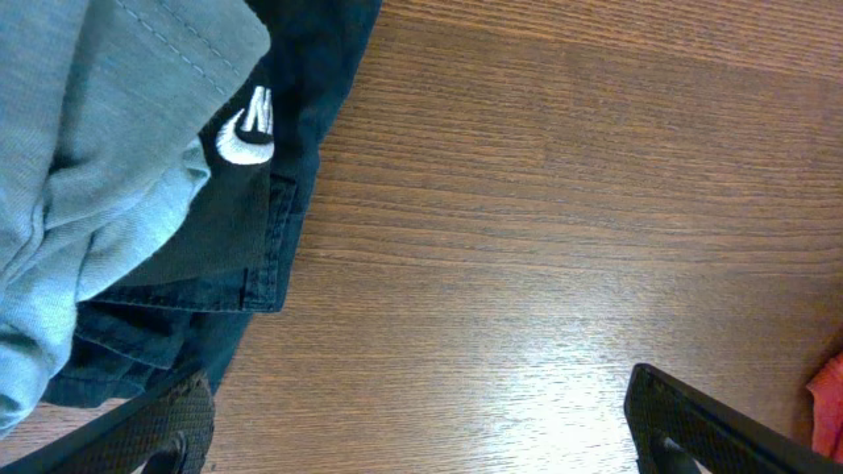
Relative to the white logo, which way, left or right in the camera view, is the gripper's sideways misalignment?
right
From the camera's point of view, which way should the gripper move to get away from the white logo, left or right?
right
